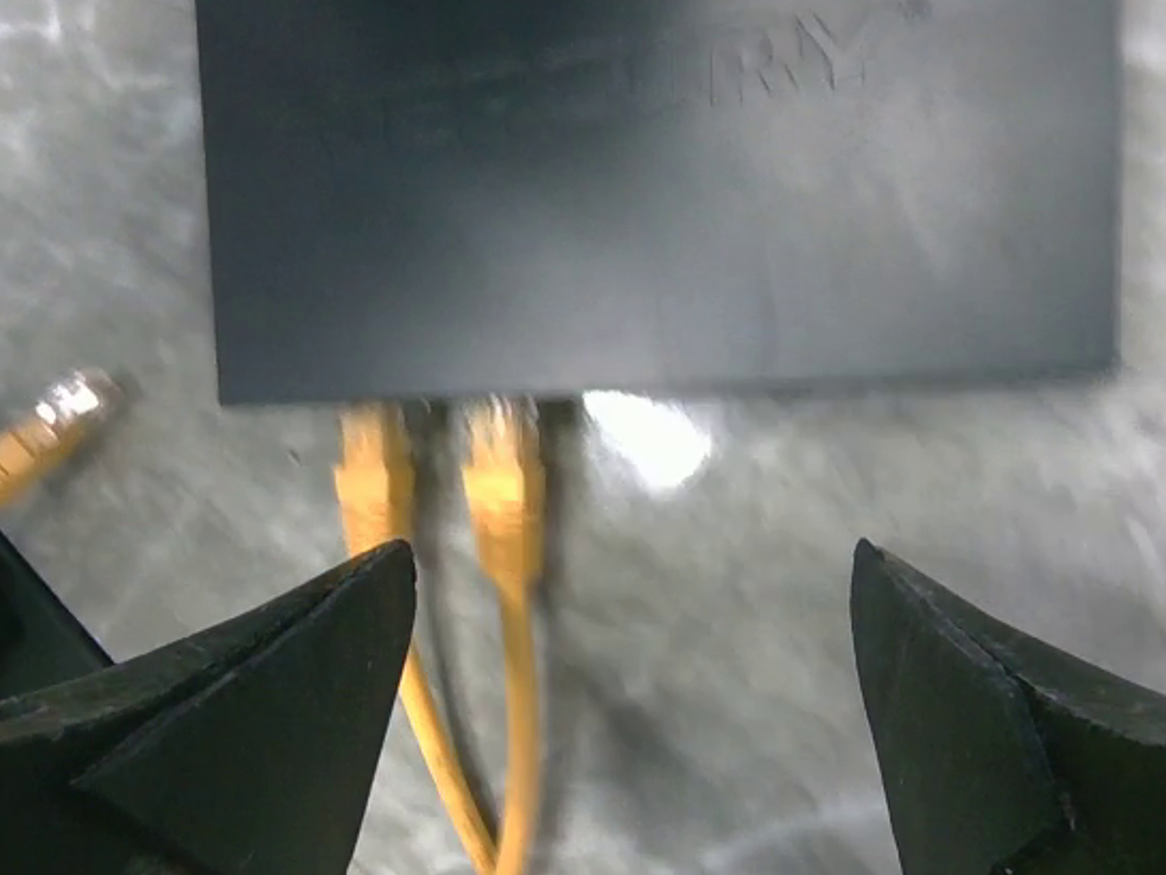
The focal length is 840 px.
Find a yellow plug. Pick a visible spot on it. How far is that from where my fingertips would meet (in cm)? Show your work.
Where the fingertips would meet: pixel (627, 566), depth ~ 14.9 cm
Yellow plug: pixel (78, 403), depth ~ 20.6 cm
Forward = object depth - fingertip depth = 20.6 - 14.9 = 5.7 cm
Right of the fingertips ~ -13.8 cm
Down from the fingertips ~ -3.3 cm
Straight-line distance = sqrt(forward**2 + right**2 + down**2) = sqrt(5.7**2 + (-13.8)**2 + (-3.3)**2) = 15.3 cm
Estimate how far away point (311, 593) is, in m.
0.12
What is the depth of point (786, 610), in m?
0.16
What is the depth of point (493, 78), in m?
0.14
